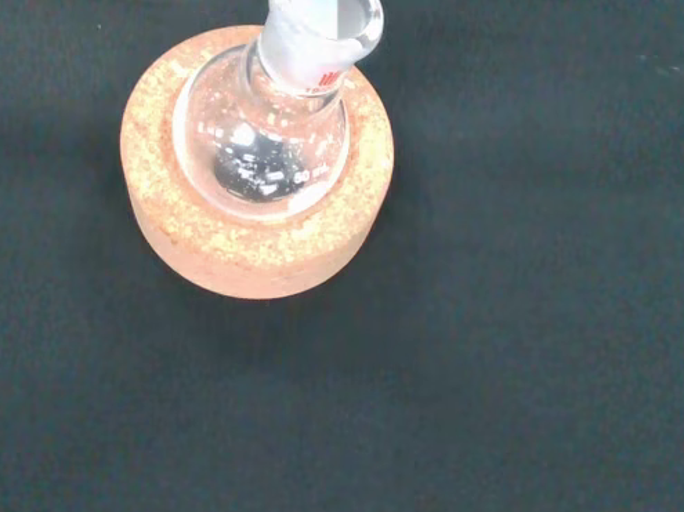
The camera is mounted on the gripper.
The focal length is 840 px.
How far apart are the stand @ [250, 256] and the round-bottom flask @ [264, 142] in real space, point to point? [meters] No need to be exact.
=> Looks like 0.03 meters.
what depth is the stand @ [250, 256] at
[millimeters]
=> It's 228 millimeters away.
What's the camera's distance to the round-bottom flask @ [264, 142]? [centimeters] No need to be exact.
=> Depth: 22 centimeters.
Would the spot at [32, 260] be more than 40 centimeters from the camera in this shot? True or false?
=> false
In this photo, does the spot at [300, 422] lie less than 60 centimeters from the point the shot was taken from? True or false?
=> true
